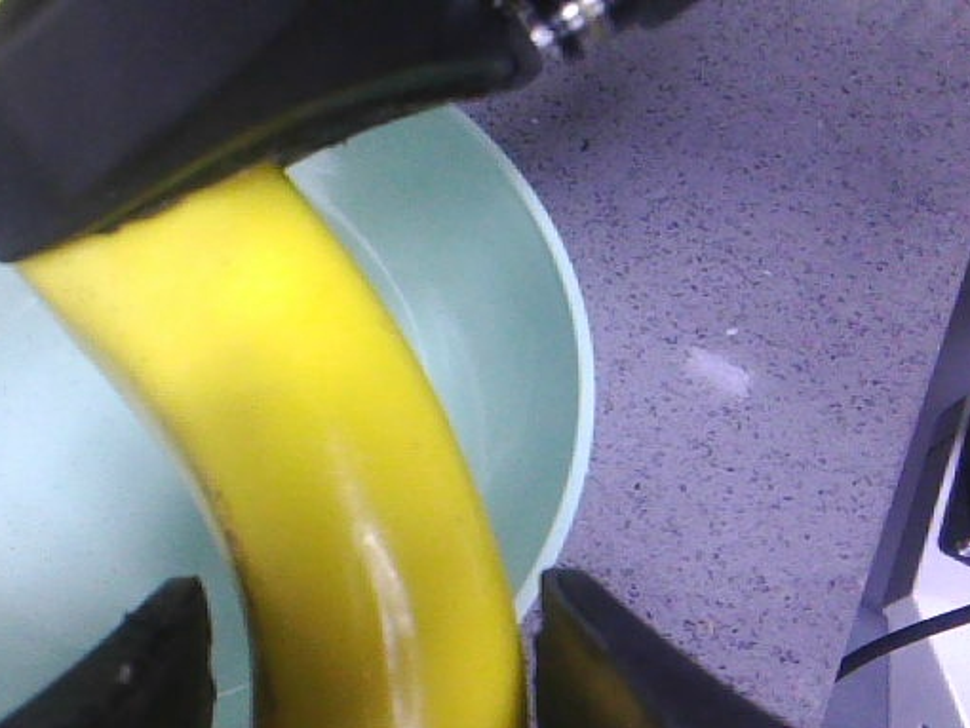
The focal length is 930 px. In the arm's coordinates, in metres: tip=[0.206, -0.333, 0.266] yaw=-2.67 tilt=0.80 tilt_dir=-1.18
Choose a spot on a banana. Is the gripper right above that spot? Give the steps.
Banana: pixel (333, 573)
Spot straight below the gripper: (370, 684)
Offset right in the image ≈ -0.007 m
Offset up in the image ≈ 0.007 m
Image right, in the arm's axes = (cos(yaw), sin(yaw)) = (cos(-2.67), sin(-2.67)) = (-0.891, -0.454)
Image up, in the arm's axes = (-sin(yaw), cos(yaw)) = (0.454, -0.891)
Move = offset right · image right + offset up · image up = -0.007 · (-0.891, -0.454) + 0.007 · (0.454, -0.891) = (0.009, -0.003) m
Target = tip + move = (0.206, -0.333) + (0.009, -0.003) = (0.215, -0.336) m
Length of the move = √(0.009² + (-0.003)²) = 0.009 m
Lined up (within 0.02 m)? 0.009 < 0.02, so yes
